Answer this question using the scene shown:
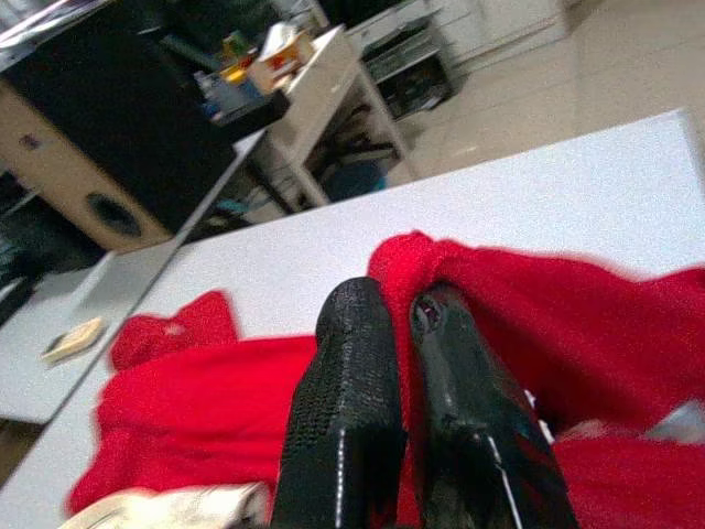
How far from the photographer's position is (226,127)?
1037 millimetres

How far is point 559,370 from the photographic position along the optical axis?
0.112 m

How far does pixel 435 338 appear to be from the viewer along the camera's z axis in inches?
2.64

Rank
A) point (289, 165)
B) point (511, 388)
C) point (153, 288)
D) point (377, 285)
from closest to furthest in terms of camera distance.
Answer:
1. point (511, 388)
2. point (377, 285)
3. point (153, 288)
4. point (289, 165)

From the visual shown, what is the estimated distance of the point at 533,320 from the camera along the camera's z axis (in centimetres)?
9.8

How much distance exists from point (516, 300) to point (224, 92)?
1112mm

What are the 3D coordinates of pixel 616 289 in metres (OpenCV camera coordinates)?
(0.064, 0.006, 0.108)

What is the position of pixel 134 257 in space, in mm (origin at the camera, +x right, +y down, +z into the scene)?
(-438, -18, 889)

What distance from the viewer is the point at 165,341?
50.4 centimetres

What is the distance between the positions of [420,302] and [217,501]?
0.278 m

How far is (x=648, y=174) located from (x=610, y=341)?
304 millimetres

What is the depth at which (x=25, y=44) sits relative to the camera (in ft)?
2.263

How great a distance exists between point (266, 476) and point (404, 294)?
28.1 centimetres

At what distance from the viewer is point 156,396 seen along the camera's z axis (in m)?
0.417

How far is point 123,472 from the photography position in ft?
1.329

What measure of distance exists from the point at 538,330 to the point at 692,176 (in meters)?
0.319

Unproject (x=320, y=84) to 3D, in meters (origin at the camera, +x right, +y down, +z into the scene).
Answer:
(-0.091, -0.495, 1.203)

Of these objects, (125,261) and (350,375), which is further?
(125,261)

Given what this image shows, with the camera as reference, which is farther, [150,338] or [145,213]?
[145,213]

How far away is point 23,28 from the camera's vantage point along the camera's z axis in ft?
2.360

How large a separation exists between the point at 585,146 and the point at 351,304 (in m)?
0.415

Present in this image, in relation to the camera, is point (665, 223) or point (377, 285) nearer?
point (377, 285)

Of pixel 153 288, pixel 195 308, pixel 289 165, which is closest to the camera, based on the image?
pixel 195 308
